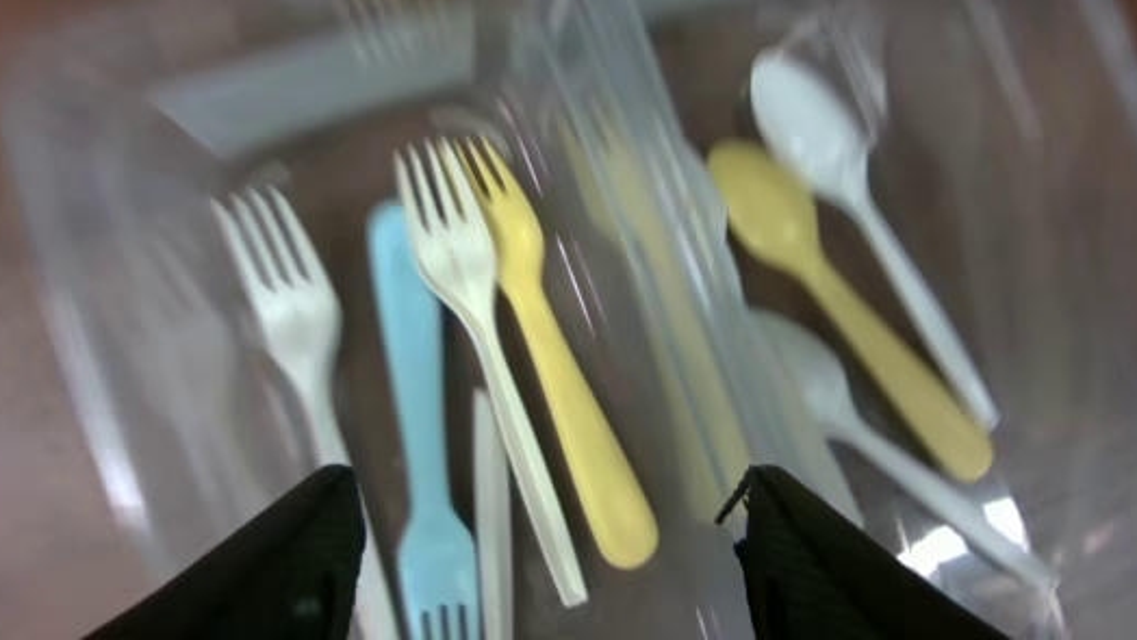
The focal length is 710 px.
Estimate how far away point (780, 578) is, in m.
0.081
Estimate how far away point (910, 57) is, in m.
0.286
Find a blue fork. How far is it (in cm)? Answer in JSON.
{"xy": [439, 586], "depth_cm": 23.9}
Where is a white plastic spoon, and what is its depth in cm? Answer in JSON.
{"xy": [810, 361], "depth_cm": 26.5}
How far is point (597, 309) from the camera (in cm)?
25.6
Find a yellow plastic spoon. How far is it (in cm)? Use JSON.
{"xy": [767, 196], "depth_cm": 25.8}
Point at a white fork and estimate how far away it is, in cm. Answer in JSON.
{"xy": [289, 291], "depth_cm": 24.1}
